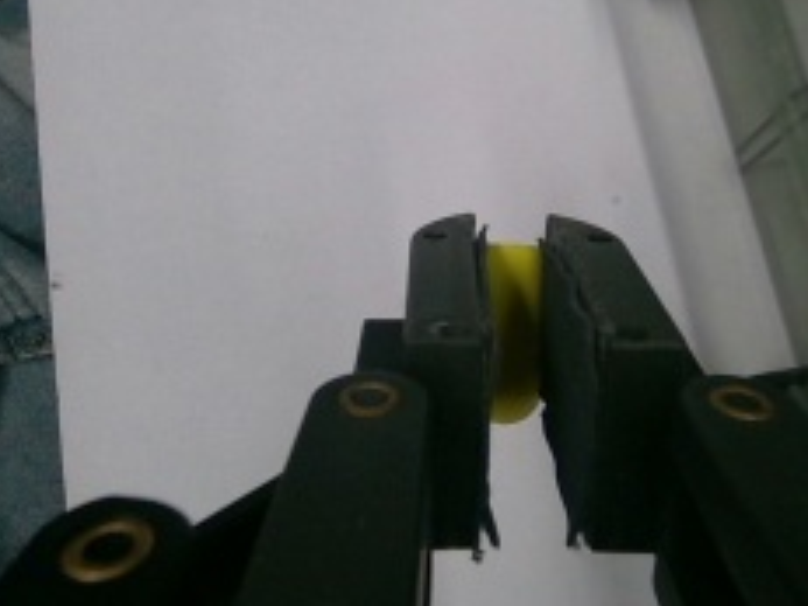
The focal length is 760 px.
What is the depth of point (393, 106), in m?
0.181
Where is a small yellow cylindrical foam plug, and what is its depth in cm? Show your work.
Location: (515, 327)
Edges: (514, 243), (514, 422)
Size in pixels = 422 − 243 = 179 px
Actual size ≈ 2.1 cm
Distance = focal length × actual size / size in pixels = 760 × 2.1 / 179 = 8.9 cm
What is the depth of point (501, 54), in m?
0.183
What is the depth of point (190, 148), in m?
0.181
